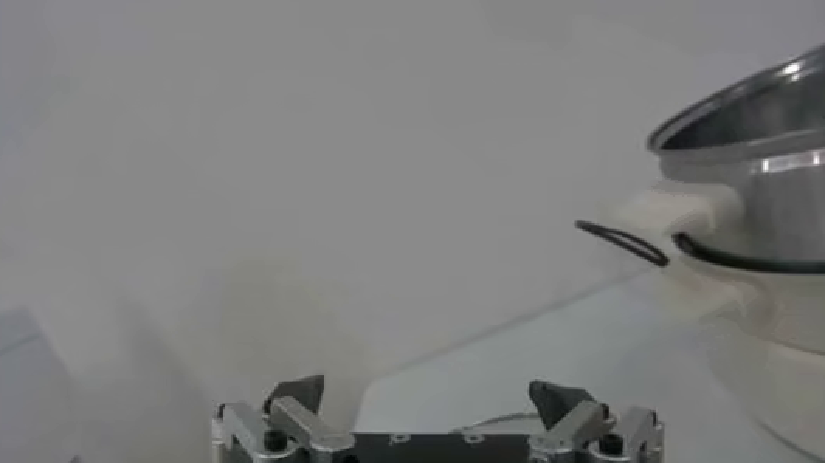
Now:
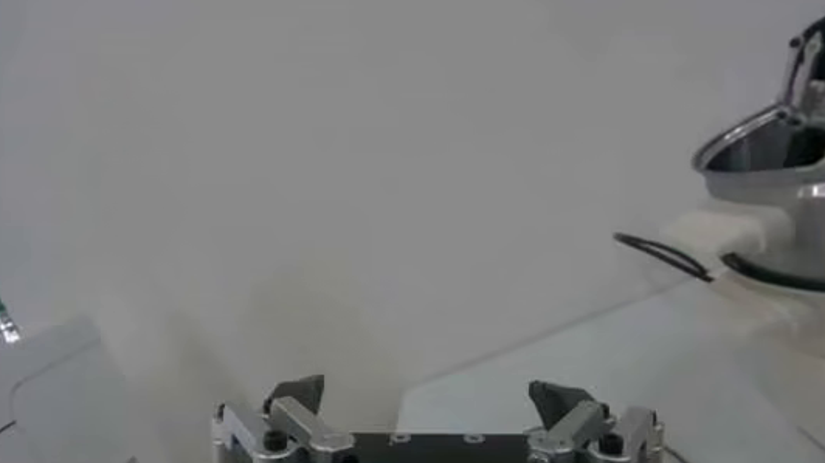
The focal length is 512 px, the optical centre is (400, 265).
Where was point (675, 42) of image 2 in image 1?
[637, 27]
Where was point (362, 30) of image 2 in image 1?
[317, 9]
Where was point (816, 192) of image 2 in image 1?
[766, 168]
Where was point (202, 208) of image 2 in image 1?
[151, 195]
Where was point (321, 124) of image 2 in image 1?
[276, 108]
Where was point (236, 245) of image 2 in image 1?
[188, 234]
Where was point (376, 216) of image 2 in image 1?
[334, 203]
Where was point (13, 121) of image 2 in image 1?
out of view
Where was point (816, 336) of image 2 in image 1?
[767, 320]
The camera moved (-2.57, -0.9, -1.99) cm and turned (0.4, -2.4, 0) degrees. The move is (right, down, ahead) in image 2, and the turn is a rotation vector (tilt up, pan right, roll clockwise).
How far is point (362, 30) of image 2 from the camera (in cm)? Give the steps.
Same point in image 1: (317, 9)
Lens distortion: small
Without the rotation = (317, 9) rotated by (-0.4, 2.4, 0) degrees = (339, 15)
Parallax in x = 339 - 362 = -23 px
Pixels from centre = 339 - 400 = -61 px
Depth = (focal length * move right - pixels from centre * move ahead) / parallax = (512 * (-2.57) - (-61) * (-1.99)) / (-23) = (-1315.84 - 121.39) / (-23) = -1437.23 / (-23) = 62.5 cm
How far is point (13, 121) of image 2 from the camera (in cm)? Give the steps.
Same point in image 1: out of view, so can't triangulate
Estimated depth: about 66.5 cm
